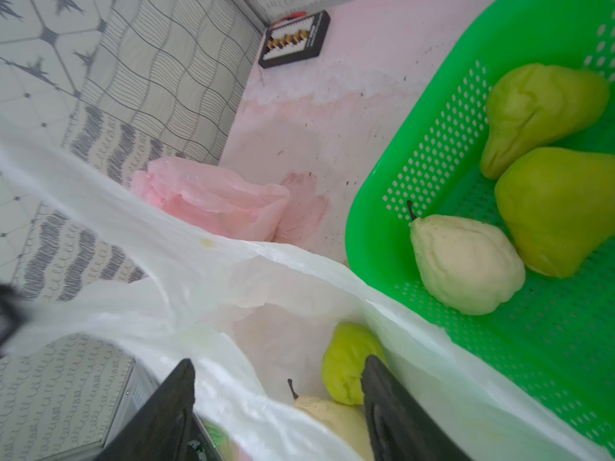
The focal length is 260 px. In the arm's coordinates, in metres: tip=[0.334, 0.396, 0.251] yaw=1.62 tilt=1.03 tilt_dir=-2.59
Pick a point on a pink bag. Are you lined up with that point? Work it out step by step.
Pink bag: pixel (200, 193)
Spot straight below the gripper: (417, 352)
Gap right in the picture ≈ -0.185 m
Gap up in the picture ≈ 0.165 m
Picture right, in the arm's axes = (cos(yaw), sin(yaw)) = (cos(1.62), sin(1.62)) = (-0.049, 0.999)
Picture up, in the arm's axes = (-sin(yaw), cos(yaw)) = (-0.999, -0.049)
Move = gap right × picture right + gap up × picture up = -0.185 × (-0.049, 0.999) + 0.165 × (-0.999, -0.049) = (-0.156, -0.193) m
Goal = tip + move = (0.334, 0.396) + (-0.156, -0.193) = (0.178, 0.203) m
Length of the move = √((-0.156)² + (-0.193)²) = 0.248 m
Lined up (within 0.02 m)? 0.248 ≥ 0.02, so no
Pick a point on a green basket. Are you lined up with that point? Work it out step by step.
Green basket: pixel (564, 340)
Spot straight below the gripper: (417, 352)
Gap right in the picture ≈ 0.107 m
Gap up in the picture ≈ 0.012 m
Picture right, in the arm's axes = (cos(yaw), sin(yaw)) = (cos(1.62), sin(1.62)) = (-0.049, 0.999)
Picture up, in the arm's axes = (-sin(yaw), cos(yaw)) = (-0.999, -0.049)
Move = gap right × picture right + gap up × picture up = 0.107 × (-0.049, 0.999) + 0.012 × (-0.999, -0.049) = (-0.017, 0.106) m
Goal = tip + move = (0.334, 0.396) + (-0.017, 0.106) = (0.317, 0.502) m
Length of the move = √((-0.017)² + 0.106²) = 0.107 m
Lined up (within 0.02 m)? 0.107 ≥ 0.02, so no
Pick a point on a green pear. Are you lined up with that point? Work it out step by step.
Green pear: pixel (569, 196)
Spot straight below the gripper: (417, 352)
Gap right in the picture ≈ 0.123 m
Gap up in the picture ≈ 0.093 m
Picture right, in the arm's axes = (cos(yaw), sin(yaw)) = (cos(1.62), sin(1.62)) = (-0.049, 0.999)
Picture up, in the arm's axes = (-sin(yaw), cos(yaw)) = (-0.999, -0.049)
Move = gap right × picture right + gap up × picture up = 0.123 × (-0.049, 0.999) + 0.093 × (-0.999, -0.049) = (-0.099, 0.118) m
Goal = tip + move = (0.334, 0.396) + (-0.099, 0.118) = (0.235, 0.514) m
Length of the move = √((-0.099)² + 0.118²) = 0.154 m
Lined up (within 0.02 m)? 0.154 ≥ 0.02, so no
